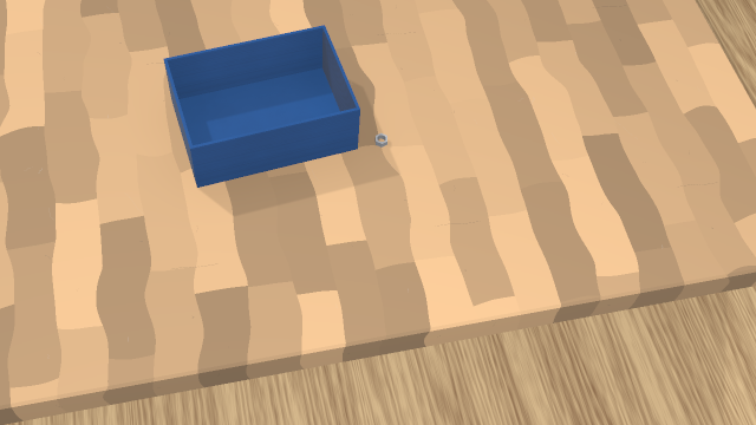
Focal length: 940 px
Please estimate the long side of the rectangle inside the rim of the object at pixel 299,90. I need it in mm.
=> 126 millimetres
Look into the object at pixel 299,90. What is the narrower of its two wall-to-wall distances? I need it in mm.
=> 86 millimetres
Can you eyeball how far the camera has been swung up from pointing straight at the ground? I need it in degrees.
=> 33 deg
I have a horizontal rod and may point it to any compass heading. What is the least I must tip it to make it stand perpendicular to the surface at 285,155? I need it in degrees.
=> 0 deg
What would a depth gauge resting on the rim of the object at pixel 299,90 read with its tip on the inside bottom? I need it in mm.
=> 48 millimetres
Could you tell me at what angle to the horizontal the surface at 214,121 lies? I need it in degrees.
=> 0 deg
